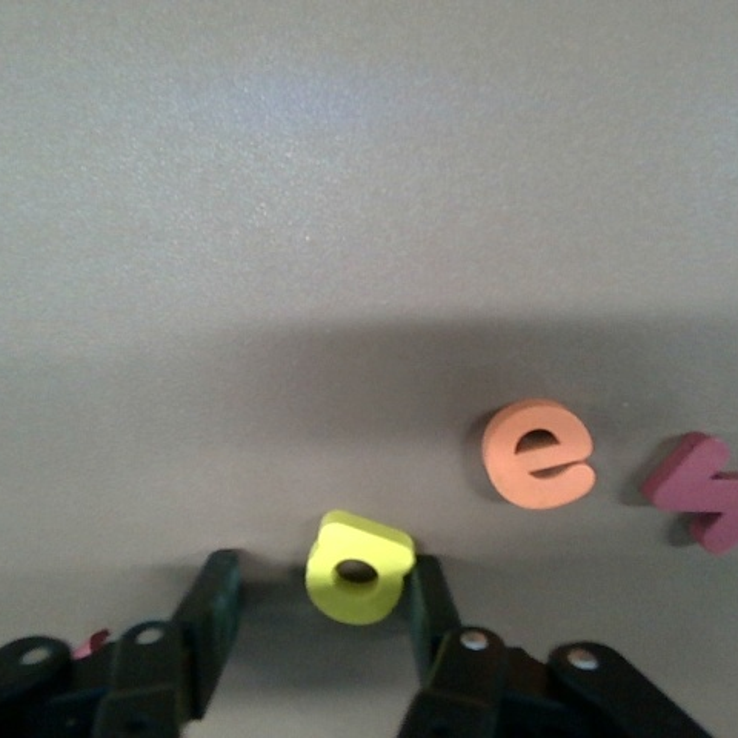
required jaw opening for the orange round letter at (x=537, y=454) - 2.6 centimeters
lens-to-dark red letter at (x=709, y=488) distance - 14.0 centimeters
